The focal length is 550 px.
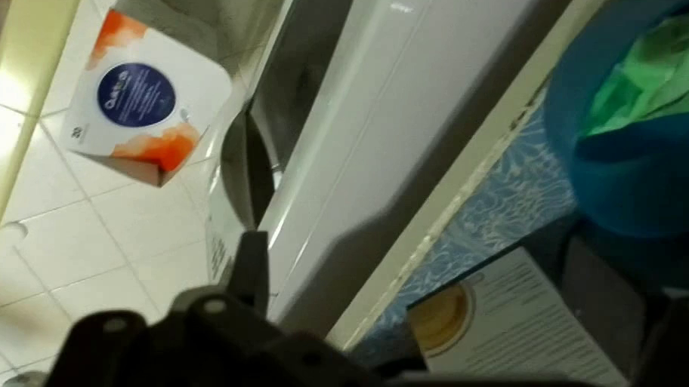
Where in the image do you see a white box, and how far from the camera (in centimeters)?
[512, 318], 28.4 centimeters

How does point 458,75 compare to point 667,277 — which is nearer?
point 667,277

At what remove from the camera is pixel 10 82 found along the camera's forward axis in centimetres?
53.9

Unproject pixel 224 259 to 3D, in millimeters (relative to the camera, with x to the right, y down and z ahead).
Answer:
(-102, 57, 467)

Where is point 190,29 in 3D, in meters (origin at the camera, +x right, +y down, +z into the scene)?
(-0.142, -0.152, 0.502)

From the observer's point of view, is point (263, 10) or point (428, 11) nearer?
point (428, 11)

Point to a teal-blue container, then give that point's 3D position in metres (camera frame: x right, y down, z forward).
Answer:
(663,175), at (0.150, -0.009, 0.271)

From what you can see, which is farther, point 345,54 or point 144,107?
point 144,107

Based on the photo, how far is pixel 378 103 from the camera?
0.362m

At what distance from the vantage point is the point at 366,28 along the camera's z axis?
0.337 meters

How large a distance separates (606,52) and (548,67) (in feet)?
0.140

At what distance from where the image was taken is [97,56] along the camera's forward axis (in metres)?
0.431

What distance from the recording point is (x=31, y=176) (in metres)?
0.598

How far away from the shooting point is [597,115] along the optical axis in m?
0.248

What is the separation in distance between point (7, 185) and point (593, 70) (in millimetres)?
600

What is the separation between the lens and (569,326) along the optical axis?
0.267m

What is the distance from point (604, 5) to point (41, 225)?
0.616m

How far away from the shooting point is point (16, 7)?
50.5cm

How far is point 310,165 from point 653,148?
0.652ft
